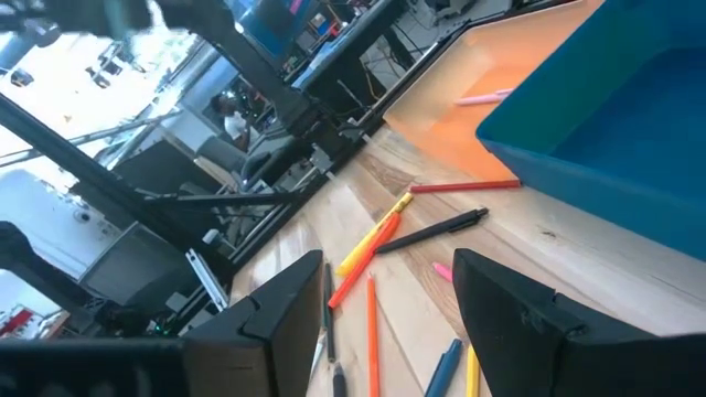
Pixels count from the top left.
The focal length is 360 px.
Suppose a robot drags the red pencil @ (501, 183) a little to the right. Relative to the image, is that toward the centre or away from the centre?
Away from the centre.
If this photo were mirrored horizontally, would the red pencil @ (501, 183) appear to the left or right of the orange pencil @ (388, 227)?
Left.
